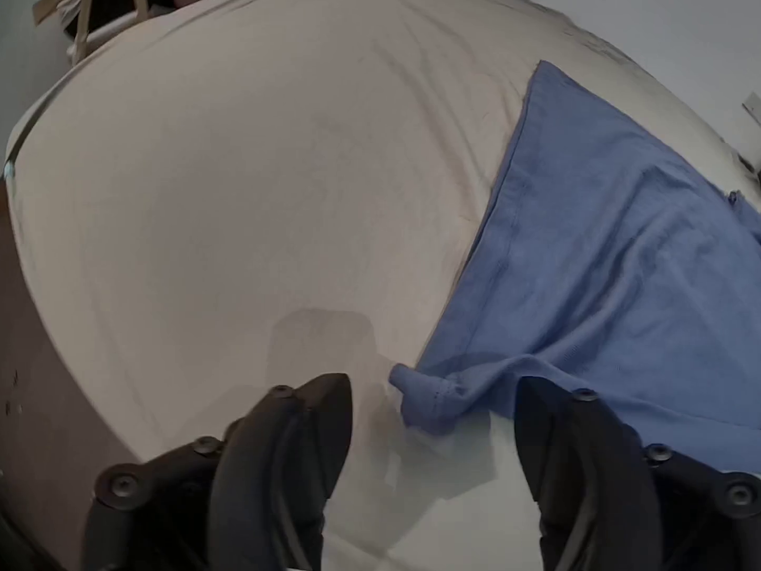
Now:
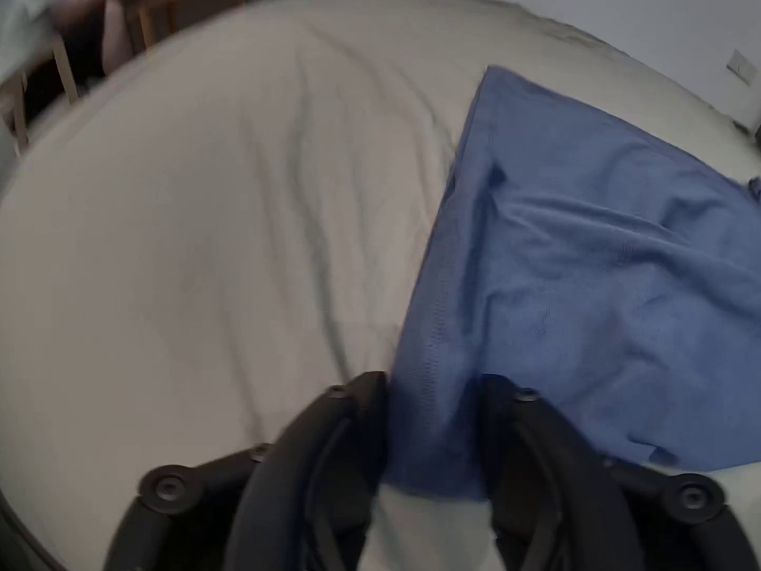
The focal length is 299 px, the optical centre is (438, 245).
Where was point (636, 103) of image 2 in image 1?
[645, 108]
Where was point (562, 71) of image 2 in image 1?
[592, 74]
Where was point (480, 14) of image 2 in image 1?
[533, 20]
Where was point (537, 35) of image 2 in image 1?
[577, 45]
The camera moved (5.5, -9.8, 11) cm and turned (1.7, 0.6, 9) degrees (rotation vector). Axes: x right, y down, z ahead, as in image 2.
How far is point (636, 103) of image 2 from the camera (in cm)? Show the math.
In image 1: (645, 108)
Lens distortion: too large to triangulate
Depth ≈ 35.8 cm
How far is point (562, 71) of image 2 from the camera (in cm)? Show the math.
In image 1: (592, 74)
Lens distortion: too large to triangulate
Depth ≈ 34.4 cm
